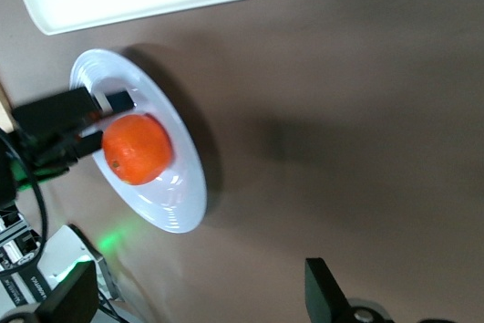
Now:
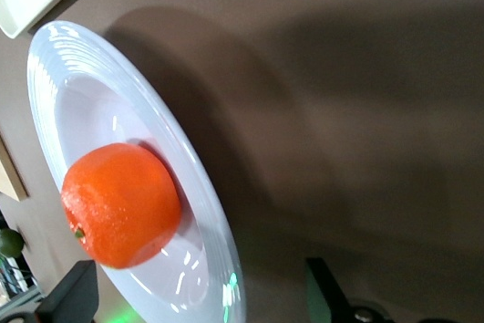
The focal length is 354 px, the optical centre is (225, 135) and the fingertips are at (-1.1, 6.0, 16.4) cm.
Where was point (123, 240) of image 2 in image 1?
[140, 168]
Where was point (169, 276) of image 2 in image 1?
[161, 191]
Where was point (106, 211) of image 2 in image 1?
[132, 152]
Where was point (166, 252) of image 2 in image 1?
[160, 178]
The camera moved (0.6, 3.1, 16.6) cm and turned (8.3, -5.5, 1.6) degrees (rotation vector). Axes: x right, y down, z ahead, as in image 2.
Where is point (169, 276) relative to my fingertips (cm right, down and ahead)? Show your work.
Match in image 1: (161, 191)
Lens distortion: small
Corrected for the turn = (161, 191) rotated by (-8.3, 5.5, -1.6) degrees = (196, 245)
Disparity in y = 245 - 276 = -31 px
Pixels from centre = 245 - 135 = 110 px
Depth = (focal length * move down - pixels from centre * move ahead) / disparity = (354 * 3.1 - 110 * 16.6) / (-31) = (1097.4 - 1826) / (-31) = -728.6 / (-31) = 23.5 cm
Right of the camera = (x - centre x) * depth / focal length = (169 - 225) * 23.5 / 354 = -3.7 cm
Down from the camera = (y - centre y) * depth / focal length = (276 - 135) * 23.5 / 354 = 9.4 cm
Offset = (right, down, depth) - fingertips = (-3.7, 9.4, 23.5) - (-1.1, 6.0, 16.4) = (-2.6, 3.4, 7.1) cm
If I closed now, would that point be between the fingertips? no
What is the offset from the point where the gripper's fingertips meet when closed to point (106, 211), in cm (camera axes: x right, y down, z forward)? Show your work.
Match in image 1: (132, 152)
Lens distortion: small
Corrected for the turn = (132, 152) rotated by (-8.3, 5.5, -1.6) degrees = (167, 205)
Disparity in x = 167 - 106 = 61 px
Pixels from centre = 167 - 225 = -58 px
Depth = (focal length * move right - pixels from centre * move ahead) / disparity = (354 * 0.6 - (-58) * 16.6) / 61 = (212.4 - (-962.8)) / 61 = 1175.2 / 61 = 19.3 cm
Right of the camera = (x - centre x) * depth / focal length = (106 - 225) * 19.3 / 354 = -6.5 cm
Down from the camera = (y - centre y) * depth / focal length = (211 - 135) * 19.3 / 354 = 4.1 cm
Offset = (right, down, depth) - fingertips = (-6.5, 4.1, 19.3) - (-1.1, 6.0, 16.4) = (-5.4, -1.9, 2.9) cm
If I closed now, would that point be between the fingertips? no
